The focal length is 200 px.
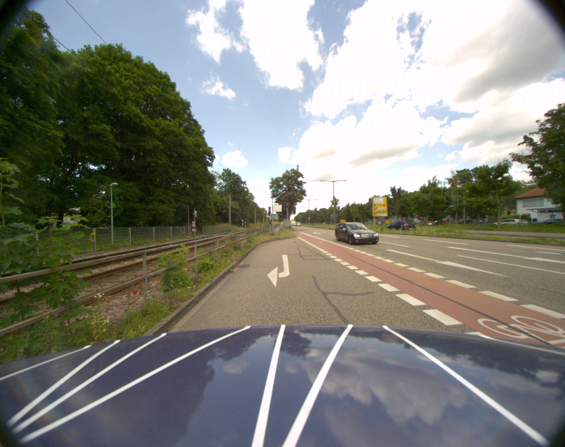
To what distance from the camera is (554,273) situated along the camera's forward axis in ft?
17.9

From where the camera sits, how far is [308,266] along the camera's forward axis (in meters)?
7.72

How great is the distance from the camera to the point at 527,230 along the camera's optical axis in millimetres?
20165

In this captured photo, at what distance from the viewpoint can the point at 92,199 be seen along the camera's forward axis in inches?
587

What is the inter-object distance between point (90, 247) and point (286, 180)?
3324 cm

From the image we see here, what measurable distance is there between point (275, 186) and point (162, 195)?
72.7 ft

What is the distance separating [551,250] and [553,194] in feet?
82.4

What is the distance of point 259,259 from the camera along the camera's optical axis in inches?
373

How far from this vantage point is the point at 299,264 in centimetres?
799

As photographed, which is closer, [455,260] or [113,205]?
[455,260]

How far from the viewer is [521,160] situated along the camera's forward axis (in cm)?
2562

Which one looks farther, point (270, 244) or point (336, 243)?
point (270, 244)

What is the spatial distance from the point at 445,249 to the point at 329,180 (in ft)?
107

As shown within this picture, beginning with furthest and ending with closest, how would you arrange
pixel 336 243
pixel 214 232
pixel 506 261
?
pixel 214 232 > pixel 336 243 > pixel 506 261

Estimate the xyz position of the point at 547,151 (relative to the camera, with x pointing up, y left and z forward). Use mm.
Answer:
(8955, -31739, 23887)

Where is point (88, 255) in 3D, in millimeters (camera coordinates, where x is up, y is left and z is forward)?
(-1592, 10439, 10599)

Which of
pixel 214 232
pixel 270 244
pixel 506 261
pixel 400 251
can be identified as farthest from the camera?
pixel 214 232

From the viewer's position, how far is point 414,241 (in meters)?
13.9

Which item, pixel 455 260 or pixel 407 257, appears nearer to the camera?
pixel 455 260

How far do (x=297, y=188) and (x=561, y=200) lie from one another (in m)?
34.4

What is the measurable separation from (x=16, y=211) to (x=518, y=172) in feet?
156

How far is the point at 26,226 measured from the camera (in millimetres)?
10978

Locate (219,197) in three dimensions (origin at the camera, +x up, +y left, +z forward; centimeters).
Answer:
(815, 1855, 5768)
